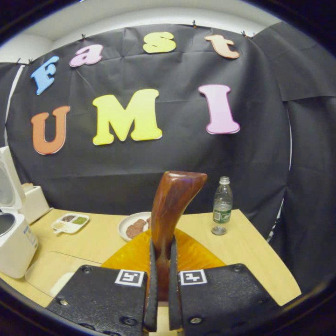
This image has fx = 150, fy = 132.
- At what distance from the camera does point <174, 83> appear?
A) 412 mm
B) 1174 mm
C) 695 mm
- C) 695 mm
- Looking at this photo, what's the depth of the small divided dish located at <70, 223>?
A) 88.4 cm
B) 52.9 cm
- B) 52.9 cm
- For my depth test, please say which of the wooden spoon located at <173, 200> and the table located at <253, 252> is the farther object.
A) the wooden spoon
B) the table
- B) the table
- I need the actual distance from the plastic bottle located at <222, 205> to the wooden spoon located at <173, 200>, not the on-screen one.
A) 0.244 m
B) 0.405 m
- B) 0.405 m
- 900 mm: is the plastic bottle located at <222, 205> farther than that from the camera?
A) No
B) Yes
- A) No
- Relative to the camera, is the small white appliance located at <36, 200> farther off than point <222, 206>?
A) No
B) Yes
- B) Yes
